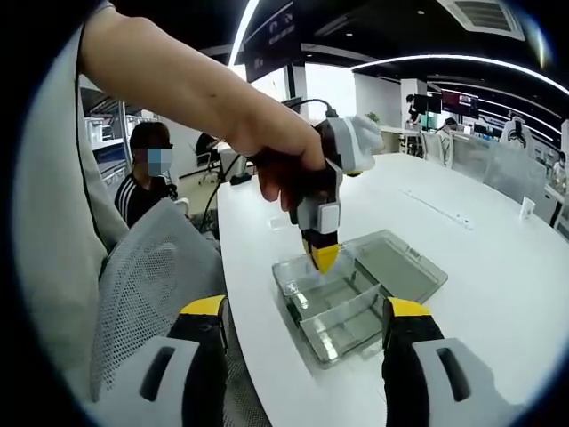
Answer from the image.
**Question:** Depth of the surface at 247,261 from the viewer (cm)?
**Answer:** About 34 cm

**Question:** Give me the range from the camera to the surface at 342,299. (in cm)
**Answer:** About 26 cm

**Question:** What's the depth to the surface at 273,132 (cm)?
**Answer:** About 16 cm

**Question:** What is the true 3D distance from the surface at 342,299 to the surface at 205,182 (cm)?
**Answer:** About 378 cm

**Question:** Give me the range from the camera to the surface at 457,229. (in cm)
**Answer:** About 36 cm

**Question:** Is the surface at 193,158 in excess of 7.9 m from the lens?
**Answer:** No

